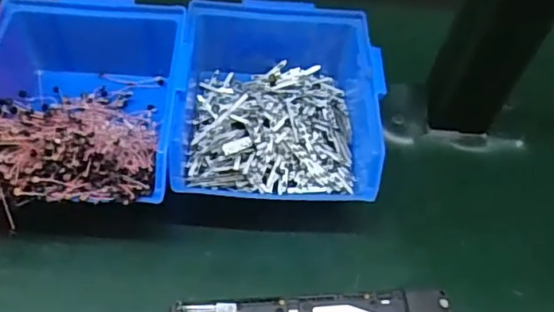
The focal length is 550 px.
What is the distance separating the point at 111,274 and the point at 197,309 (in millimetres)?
69

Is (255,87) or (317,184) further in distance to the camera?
(255,87)

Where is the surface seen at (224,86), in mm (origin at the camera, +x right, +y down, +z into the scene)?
(-39, -52, 407)

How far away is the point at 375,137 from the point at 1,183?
210 millimetres

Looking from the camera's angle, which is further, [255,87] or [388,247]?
[255,87]

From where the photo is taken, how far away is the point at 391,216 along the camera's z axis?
1.194 ft

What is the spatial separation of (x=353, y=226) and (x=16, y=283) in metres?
0.21

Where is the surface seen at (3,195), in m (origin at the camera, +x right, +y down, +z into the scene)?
(-0.149, 0.021, 0.294)

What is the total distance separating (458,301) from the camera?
1.091 feet

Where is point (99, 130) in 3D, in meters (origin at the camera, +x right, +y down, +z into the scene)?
(-0.112, -0.016, 0.344)

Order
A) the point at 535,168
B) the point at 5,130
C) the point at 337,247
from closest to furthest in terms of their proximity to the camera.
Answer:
the point at 5,130, the point at 337,247, the point at 535,168

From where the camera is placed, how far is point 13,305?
0.982ft

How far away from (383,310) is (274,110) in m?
0.15

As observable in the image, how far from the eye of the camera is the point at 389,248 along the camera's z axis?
0.35 meters

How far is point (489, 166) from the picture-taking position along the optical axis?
1.285 ft

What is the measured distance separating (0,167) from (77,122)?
0.06 meters

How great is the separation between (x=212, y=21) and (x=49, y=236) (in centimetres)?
17.9

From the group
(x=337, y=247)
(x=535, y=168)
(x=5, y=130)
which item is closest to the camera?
(x=5, y=130)

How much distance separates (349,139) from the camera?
36.0 centimetres

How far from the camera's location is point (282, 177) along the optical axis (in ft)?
1.13

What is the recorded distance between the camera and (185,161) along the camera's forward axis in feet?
1.14

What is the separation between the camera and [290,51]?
40.5 cm
